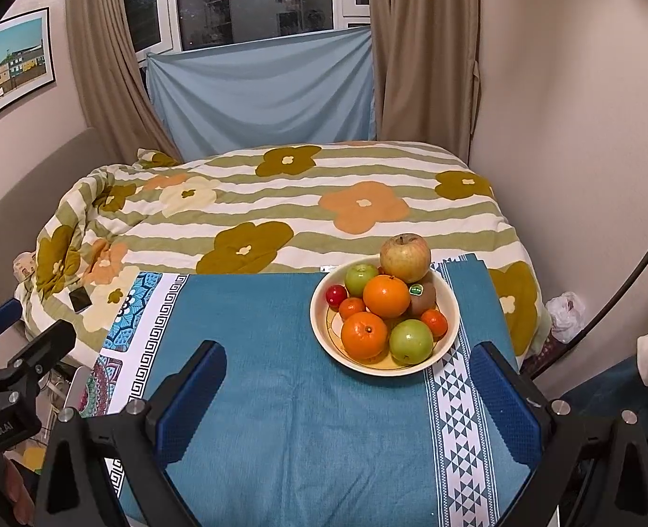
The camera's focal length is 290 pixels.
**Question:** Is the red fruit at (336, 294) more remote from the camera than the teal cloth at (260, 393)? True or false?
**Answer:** true

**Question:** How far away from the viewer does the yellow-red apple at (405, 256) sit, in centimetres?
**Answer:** 36.8 centimetres

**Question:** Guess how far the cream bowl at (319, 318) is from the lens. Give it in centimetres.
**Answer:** 38.5 centimetres

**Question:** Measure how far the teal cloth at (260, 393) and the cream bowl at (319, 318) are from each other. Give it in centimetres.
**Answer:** 12.8 centimetres

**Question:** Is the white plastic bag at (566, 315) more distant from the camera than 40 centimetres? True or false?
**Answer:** true

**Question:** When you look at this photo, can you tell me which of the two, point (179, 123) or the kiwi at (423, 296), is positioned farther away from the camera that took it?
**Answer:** point (179, 123)

